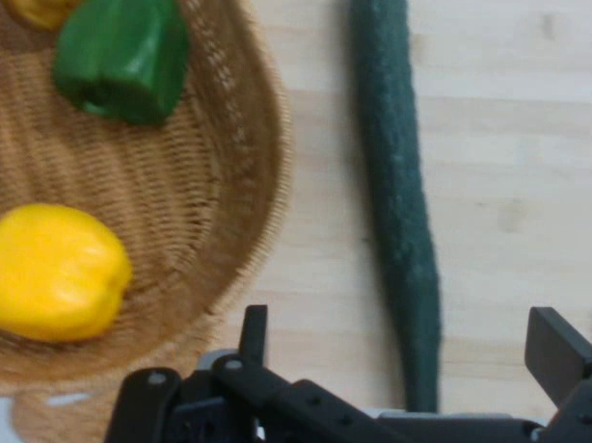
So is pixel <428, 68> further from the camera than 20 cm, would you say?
Yep.

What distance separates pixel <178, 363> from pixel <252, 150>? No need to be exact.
Roughly 14 cm.

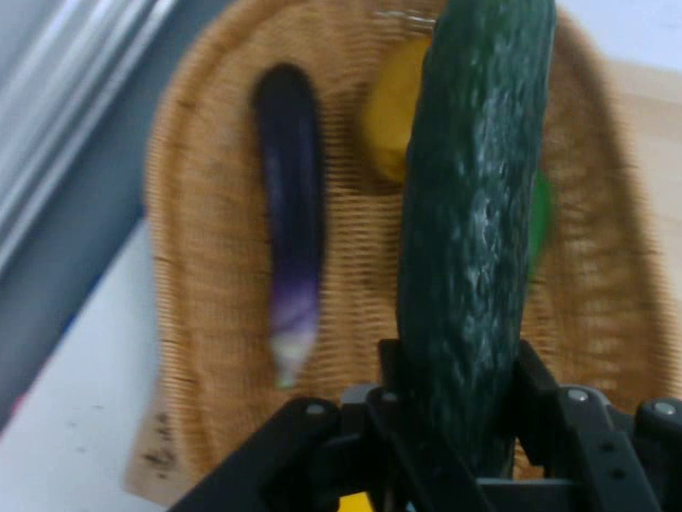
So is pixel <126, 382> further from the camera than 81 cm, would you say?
Nope.

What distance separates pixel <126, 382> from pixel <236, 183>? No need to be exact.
Roughly 15 cm.

